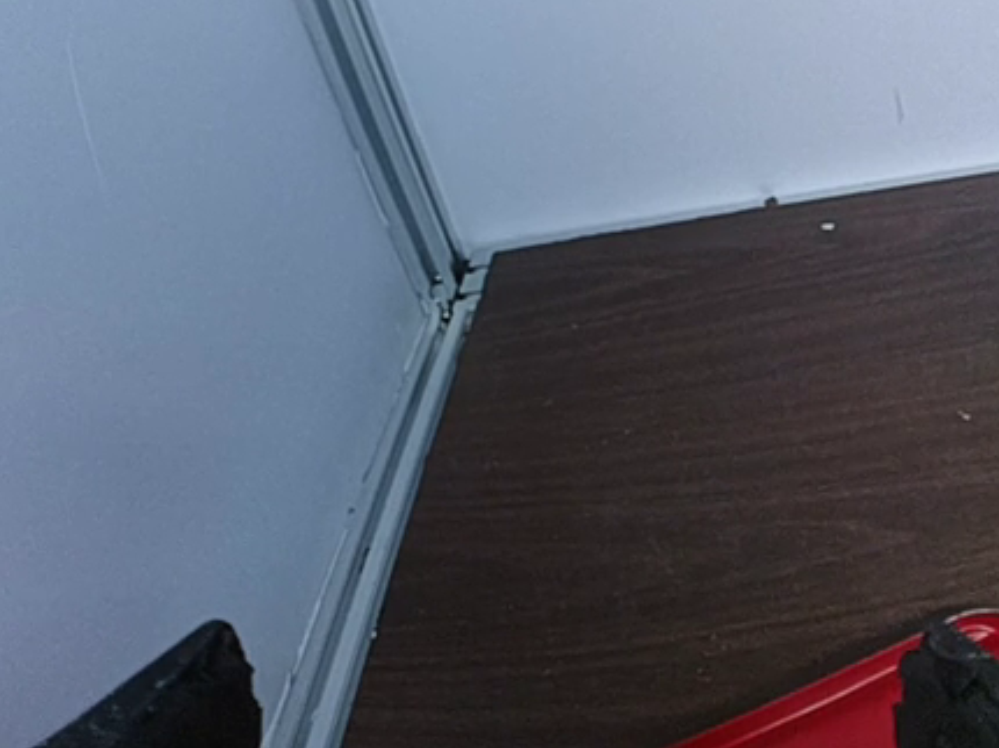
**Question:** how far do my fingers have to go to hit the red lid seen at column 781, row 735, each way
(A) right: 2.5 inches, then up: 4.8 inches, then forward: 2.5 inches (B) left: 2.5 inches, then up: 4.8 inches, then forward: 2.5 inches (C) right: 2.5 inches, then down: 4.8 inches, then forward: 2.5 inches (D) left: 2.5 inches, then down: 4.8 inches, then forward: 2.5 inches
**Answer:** C

